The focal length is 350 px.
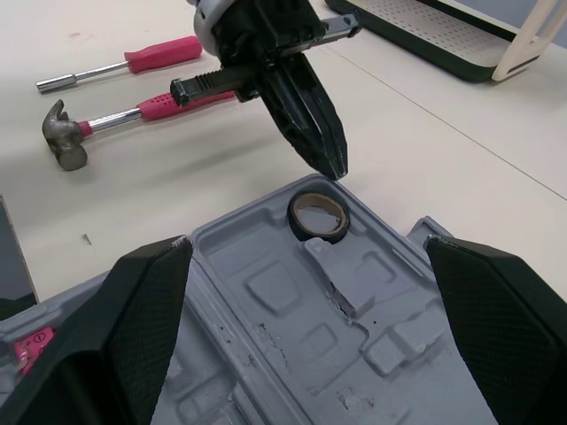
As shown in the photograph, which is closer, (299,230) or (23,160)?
(299,230)

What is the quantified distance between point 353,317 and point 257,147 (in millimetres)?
167

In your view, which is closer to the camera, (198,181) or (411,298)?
(411,298)

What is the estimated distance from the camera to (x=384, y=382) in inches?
7.03

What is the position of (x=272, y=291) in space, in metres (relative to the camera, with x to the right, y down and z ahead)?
(-0.006, 0.045, 0.206)

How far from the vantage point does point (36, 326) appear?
17.0cm

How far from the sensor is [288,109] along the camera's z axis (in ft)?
0.624

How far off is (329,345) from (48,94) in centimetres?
33.9

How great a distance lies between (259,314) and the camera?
19.7cm

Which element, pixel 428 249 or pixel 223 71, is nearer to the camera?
pixel 428 249

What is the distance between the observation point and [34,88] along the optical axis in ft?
1.073

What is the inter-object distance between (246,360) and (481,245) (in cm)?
12.3

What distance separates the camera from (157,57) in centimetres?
35.9

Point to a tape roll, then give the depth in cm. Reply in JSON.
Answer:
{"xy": [319, 215], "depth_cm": 24.6}

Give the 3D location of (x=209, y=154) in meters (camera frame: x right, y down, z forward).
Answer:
(-0.062, -0.052, 0.289)

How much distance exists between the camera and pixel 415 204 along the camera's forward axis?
10.84 inches

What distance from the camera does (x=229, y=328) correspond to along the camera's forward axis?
17.8 centimetres

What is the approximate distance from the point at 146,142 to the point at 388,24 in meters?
0.363
